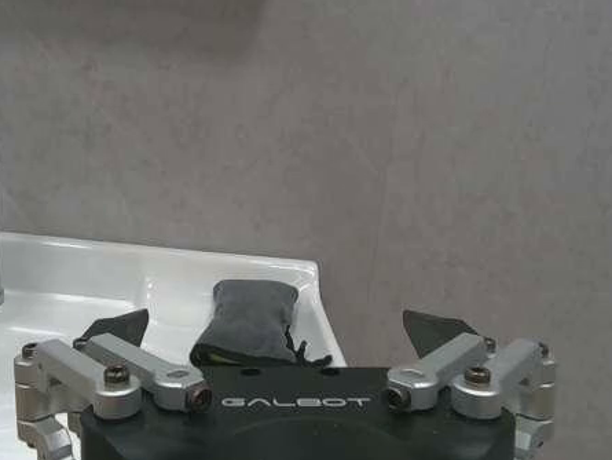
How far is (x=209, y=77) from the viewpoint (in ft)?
2.046

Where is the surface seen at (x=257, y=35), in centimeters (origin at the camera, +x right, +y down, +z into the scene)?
(-5.7, -23.1, 61.9)

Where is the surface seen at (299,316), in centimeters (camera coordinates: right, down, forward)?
(-0.9, 9.5, 60.2)

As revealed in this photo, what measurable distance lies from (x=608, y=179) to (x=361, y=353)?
39.4cm

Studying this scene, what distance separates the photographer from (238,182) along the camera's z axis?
0.663m

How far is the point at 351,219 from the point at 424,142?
0.436 ft

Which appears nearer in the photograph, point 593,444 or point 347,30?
point 347,30

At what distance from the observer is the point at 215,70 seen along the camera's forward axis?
24.49 inches

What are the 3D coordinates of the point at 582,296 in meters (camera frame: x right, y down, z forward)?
(0.371, 0.089, 0.764)

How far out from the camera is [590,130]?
70.6 cm

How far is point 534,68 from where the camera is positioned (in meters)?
0.677

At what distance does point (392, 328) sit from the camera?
0.746 metres

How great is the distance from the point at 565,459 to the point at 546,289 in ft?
0.867

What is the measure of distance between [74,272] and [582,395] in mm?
713

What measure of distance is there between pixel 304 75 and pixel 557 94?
0.319 metres

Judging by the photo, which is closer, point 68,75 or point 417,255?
point 68,75

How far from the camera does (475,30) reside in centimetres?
65.5

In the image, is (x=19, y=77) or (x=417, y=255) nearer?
(x=19, y=77)

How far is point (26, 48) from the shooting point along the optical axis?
0.582 meters

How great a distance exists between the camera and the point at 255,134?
650 mm

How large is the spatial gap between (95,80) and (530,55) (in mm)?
530
